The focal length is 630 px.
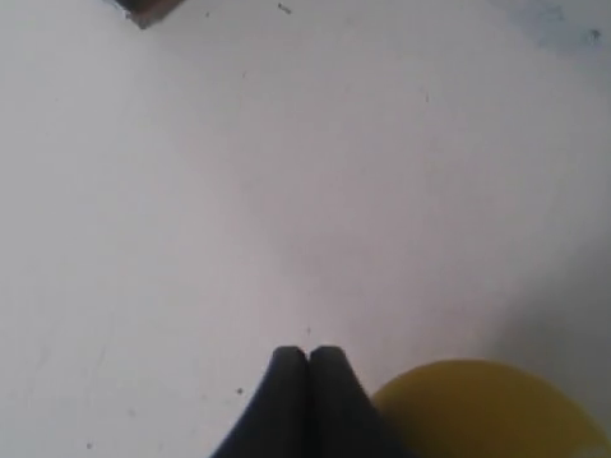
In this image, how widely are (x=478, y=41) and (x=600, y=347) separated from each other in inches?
3.29

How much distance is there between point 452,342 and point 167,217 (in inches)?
3.55

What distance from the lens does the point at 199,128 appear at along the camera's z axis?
0.192 meters

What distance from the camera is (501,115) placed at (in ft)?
0.538

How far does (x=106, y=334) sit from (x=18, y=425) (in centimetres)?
3.9

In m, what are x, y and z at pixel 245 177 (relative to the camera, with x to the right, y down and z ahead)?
(-0.018, -0.015, 0.183)

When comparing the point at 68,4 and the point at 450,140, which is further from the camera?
the point at 68,4

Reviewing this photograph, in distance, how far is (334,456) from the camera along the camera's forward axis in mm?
80

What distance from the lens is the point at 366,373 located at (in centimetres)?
16.2

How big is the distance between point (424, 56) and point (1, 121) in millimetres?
144

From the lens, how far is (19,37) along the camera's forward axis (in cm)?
22.2

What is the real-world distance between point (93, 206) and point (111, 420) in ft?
0.215

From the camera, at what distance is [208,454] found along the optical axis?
17.0 centimetres

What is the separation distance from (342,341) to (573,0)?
10.6cm

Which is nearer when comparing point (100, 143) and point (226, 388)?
point (226, 388)

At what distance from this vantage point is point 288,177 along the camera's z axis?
179 millimetres

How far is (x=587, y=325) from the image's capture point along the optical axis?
14.8 cm

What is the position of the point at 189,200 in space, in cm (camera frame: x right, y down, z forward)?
(-3.5, -0.8, 18.8)

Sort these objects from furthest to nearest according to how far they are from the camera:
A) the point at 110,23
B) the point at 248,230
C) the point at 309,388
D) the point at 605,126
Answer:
the point at 110,23 → the point at 248,230 → the point at 605,126 → the point at 309,388

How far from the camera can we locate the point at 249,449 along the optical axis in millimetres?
81

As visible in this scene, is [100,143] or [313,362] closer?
[313,362]

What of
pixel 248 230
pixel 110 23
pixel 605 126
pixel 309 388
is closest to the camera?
pixel 309 388

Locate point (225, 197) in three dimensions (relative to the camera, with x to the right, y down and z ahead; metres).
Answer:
(-0.024, -0.009, 0.184)
